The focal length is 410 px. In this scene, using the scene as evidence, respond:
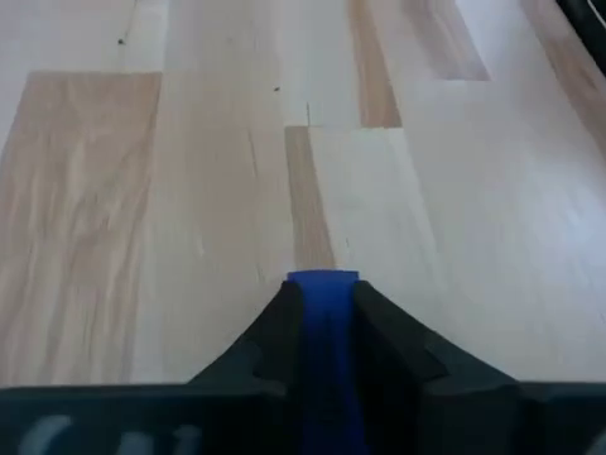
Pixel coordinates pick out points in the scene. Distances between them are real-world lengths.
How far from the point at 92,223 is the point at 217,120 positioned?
44mm

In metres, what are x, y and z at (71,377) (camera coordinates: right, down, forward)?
(-0.048, 0.031, 0.082)

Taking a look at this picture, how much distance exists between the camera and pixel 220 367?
0.205 ft

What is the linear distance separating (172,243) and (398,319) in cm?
5.4

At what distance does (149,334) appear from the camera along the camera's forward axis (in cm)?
8.7

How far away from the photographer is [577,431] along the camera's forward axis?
3.6 cm

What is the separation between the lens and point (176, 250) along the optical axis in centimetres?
9.6

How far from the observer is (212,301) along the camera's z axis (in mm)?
92

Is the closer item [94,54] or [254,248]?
[254,248]

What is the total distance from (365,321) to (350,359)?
0.012 meters

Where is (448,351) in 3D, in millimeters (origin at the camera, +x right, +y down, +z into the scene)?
(24, 21, 68)

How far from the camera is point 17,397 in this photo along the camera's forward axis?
3.4cm

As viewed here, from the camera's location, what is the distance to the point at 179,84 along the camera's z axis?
0.395ft

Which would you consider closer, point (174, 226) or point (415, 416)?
point (415, 416)

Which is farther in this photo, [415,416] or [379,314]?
[379,314]

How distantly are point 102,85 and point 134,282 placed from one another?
2.46 inches

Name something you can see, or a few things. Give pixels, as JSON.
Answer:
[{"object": "small blue eraser", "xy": [320, 331]}]

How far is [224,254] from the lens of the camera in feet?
0.318
